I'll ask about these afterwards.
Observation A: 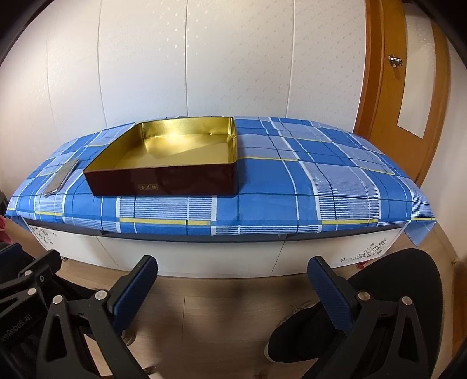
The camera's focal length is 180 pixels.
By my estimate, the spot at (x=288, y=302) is 51 cm from the camera.
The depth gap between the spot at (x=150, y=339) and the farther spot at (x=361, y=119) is 23 cm.
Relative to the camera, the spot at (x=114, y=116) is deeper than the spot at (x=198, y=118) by 17 cm.
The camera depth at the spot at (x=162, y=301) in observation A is 51 cm.
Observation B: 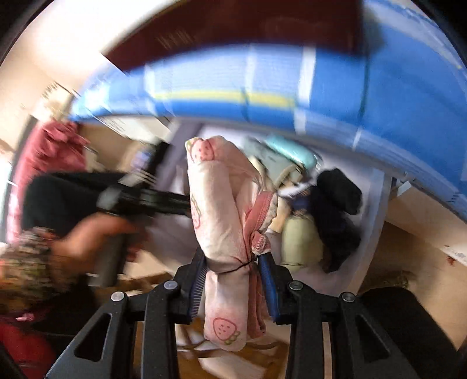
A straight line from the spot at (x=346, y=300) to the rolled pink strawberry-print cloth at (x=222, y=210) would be 9 cm long.
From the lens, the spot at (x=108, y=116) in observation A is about 60 cm away.
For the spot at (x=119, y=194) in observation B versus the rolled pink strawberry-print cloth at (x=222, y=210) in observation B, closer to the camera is the rolled pink strawberry-print cloth at (x=222, y=210) in observation B.
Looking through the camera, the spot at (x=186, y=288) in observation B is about 8 cm away.
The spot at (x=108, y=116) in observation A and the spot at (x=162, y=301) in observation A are 79 cm apart.
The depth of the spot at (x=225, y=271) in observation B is 11 cm.
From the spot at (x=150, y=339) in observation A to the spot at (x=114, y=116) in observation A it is 88 cm.
